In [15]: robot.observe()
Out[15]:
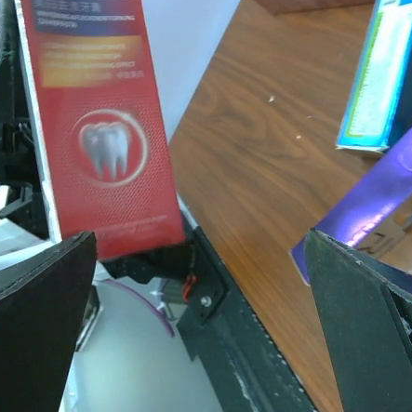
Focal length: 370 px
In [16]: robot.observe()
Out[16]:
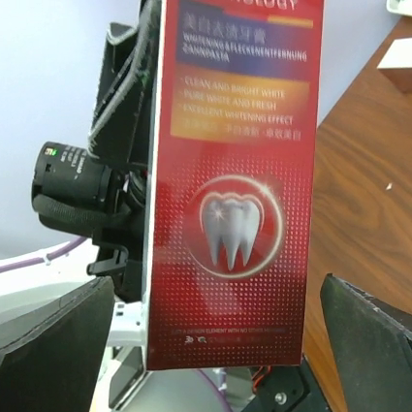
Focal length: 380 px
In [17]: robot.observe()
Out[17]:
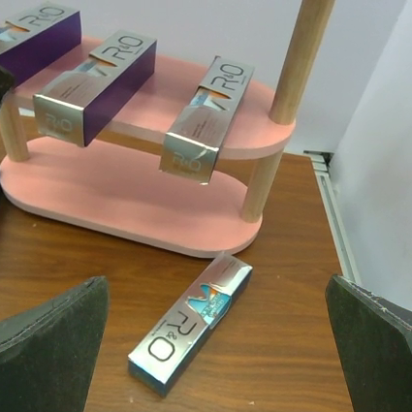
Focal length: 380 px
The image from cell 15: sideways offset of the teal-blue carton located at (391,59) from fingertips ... 0.166 m to the right
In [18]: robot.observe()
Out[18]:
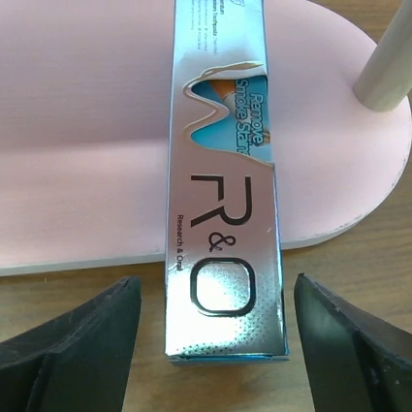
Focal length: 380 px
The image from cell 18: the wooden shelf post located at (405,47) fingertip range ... 0.151 m
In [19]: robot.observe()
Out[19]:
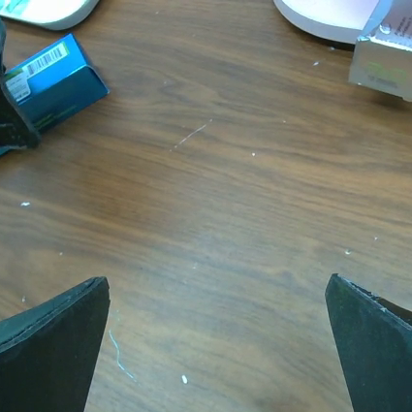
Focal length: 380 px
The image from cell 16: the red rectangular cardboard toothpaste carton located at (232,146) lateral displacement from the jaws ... 0.005 m to the right
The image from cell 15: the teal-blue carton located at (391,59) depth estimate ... 0.318 m
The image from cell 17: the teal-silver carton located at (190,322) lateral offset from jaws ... 0.032 m to the left
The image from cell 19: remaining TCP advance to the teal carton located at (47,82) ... 0.232 m
